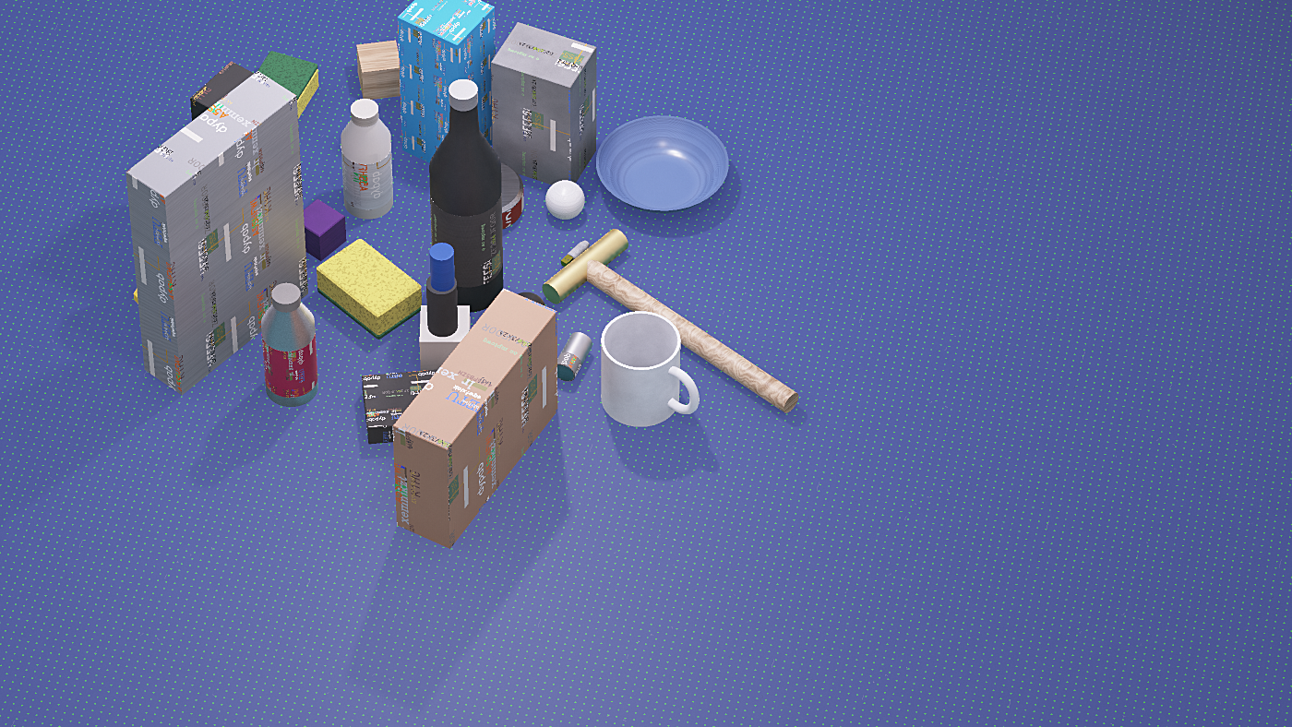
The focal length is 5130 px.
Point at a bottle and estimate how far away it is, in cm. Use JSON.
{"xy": [366, 162], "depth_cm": 554.6}
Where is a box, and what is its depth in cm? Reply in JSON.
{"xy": [217, 230], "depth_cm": 532.2}
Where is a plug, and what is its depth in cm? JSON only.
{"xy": [575, 253], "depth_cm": 556.6}
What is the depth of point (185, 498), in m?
5.340
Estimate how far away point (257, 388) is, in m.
5.443
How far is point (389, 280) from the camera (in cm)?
549.7
